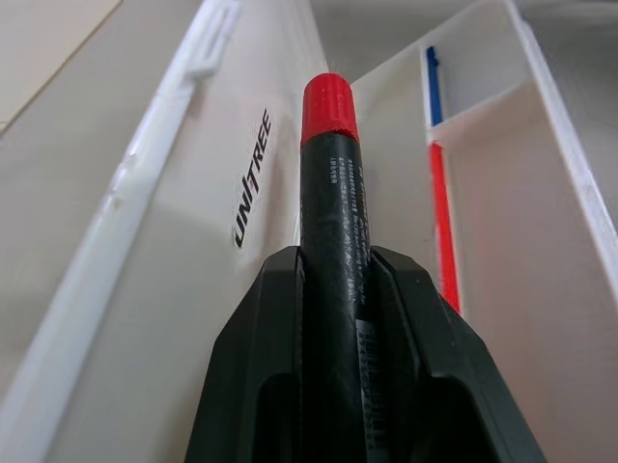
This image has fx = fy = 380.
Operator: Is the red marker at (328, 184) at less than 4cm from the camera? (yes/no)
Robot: No.
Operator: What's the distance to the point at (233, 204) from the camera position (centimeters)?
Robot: It's roughly 11.1cm from the lens.
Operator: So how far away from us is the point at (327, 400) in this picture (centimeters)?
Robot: About 6.7cm from the camera.
